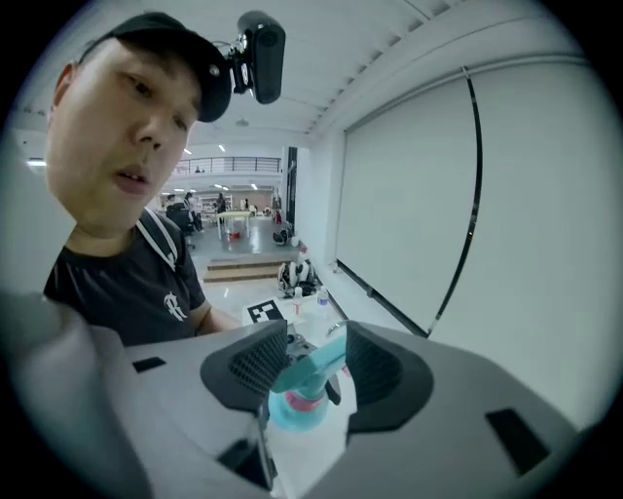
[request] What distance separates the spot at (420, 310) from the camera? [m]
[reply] 1.03 metres or so.
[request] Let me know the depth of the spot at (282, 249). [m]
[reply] Somewhere near 3.75 metres.
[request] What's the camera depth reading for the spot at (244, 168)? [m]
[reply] Roughly 5.17 metres from the viewpoint.
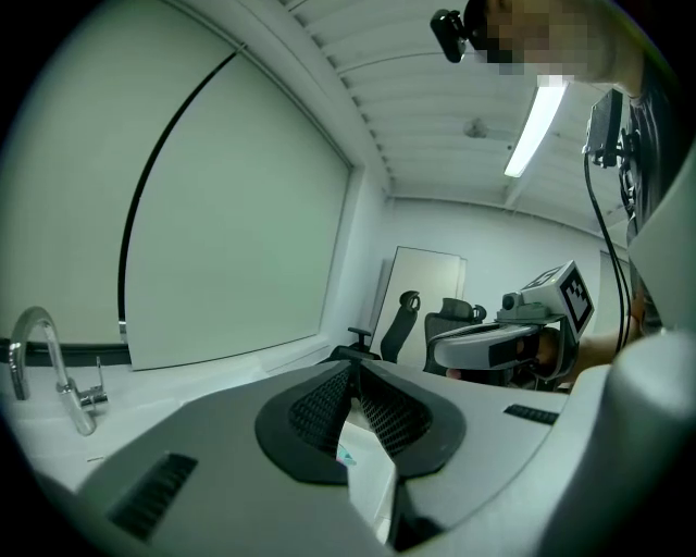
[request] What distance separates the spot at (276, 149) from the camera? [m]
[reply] 1.01 metres or so.
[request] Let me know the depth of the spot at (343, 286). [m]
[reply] Somewhere near 2.05 metres.
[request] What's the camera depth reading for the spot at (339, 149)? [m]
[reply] Roughly 1.59 metres from the viewpoint.
